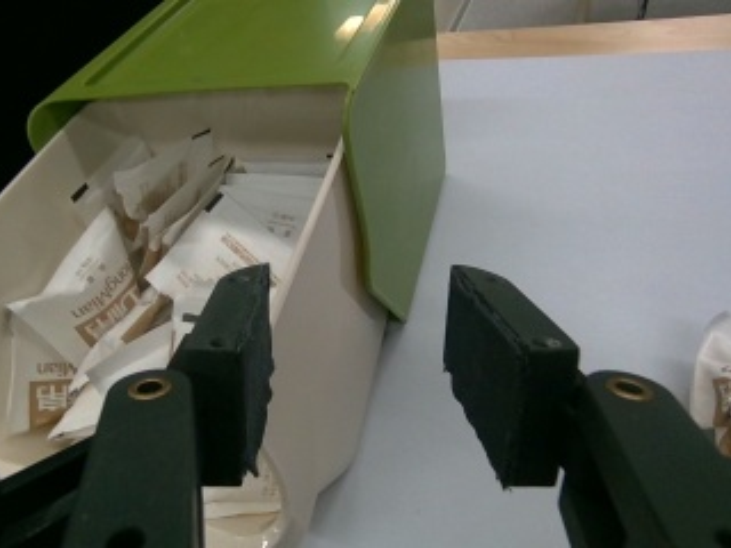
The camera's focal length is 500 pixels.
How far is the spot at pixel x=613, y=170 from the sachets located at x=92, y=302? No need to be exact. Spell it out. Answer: Two hundred seventy-six millimetres.
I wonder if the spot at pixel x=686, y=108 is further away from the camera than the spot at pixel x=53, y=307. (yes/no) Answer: Yes.
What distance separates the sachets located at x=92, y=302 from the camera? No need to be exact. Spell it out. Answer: One hundred ninety-nine millimetres.
